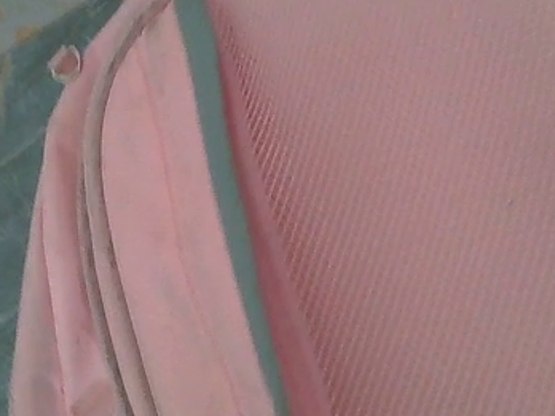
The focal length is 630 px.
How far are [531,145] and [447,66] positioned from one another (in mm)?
32

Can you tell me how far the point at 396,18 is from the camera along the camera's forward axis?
0.601 ft

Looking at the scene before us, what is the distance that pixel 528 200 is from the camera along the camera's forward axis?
0.16m

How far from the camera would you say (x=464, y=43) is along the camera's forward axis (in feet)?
0.57

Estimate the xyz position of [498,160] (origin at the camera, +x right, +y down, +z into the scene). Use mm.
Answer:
(58, -12, 167)

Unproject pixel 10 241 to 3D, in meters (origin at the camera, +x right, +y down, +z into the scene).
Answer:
(-0.146, 0.018, 0.331)

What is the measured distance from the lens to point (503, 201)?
16.5 cm

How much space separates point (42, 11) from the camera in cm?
33.9

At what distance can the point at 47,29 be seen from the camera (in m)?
0.35

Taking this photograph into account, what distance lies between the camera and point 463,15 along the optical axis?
174 mm

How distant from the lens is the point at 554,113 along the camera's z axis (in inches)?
6.36

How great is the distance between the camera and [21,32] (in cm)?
34.9

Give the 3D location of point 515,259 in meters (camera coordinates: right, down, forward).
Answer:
(0.060, 0.013, 0.161)
